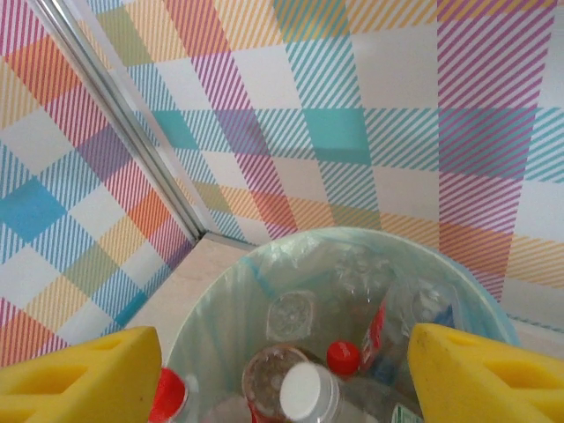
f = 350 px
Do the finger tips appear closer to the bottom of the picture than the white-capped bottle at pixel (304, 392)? No.
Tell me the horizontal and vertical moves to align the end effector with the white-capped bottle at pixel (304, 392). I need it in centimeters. About 1.6 centimeters to the right and 14.4 centimeters down.
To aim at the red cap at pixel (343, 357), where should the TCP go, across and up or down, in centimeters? Move the gripper 5.8 centimeters to the right and 18.9 centimeters down.
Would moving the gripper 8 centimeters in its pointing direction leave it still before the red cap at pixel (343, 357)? yes
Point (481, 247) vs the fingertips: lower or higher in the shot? Point (481, 247) is higher in the shot.
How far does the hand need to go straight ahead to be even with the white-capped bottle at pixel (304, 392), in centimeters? About 9.1 centimeters.
